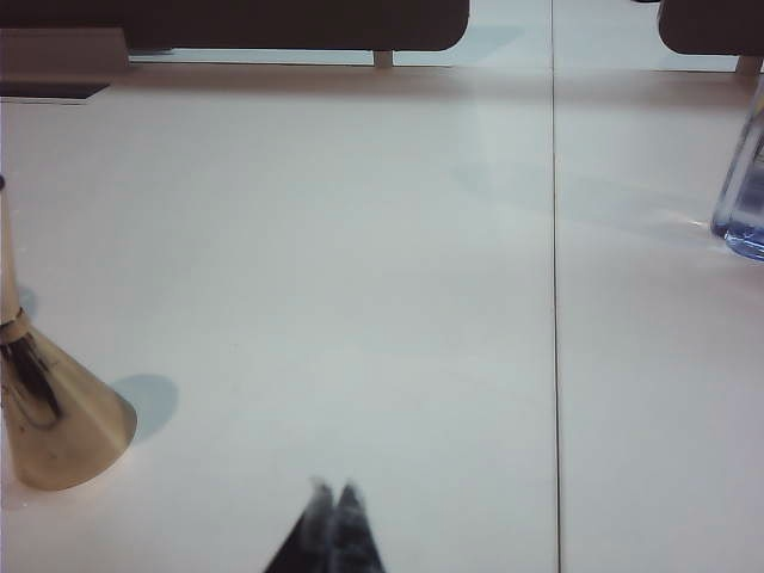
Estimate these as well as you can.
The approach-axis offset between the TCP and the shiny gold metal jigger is 9.7 centimeters.
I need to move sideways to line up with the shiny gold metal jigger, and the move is 12.6 centimeters left.
